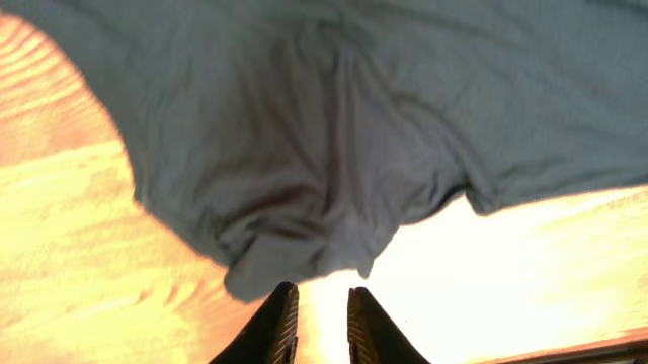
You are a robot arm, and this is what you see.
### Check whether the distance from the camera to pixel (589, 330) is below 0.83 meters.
Yes

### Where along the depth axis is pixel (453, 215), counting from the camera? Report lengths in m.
It's 0.304 meters away.

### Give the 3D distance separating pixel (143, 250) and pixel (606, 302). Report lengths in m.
0.484 meters

